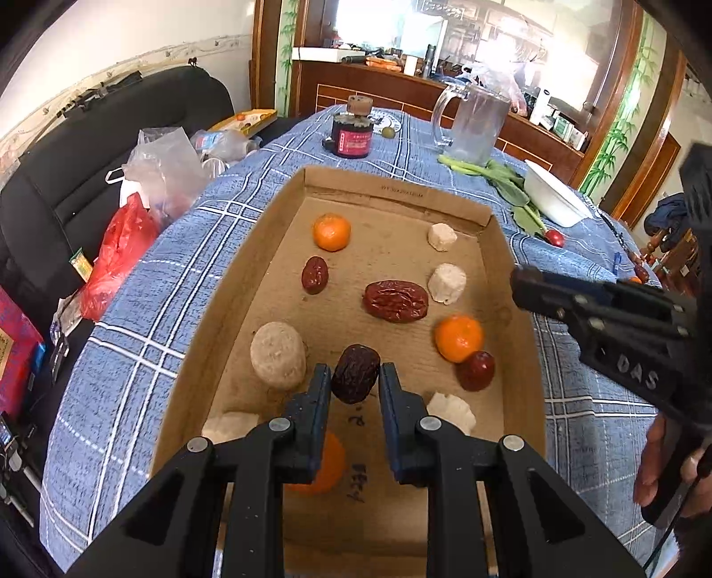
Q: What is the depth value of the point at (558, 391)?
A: 17.7 cm
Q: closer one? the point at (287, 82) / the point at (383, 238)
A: The point at (383, 238)
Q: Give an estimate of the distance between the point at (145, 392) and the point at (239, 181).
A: 22.9 cm
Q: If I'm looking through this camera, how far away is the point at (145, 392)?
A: 12.9 cm
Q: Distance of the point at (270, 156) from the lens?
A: 30.1 cm
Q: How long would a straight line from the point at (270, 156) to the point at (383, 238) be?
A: 19.1 cm
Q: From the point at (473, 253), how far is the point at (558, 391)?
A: 15.9 cm
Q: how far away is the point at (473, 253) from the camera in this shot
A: 25.7 cm
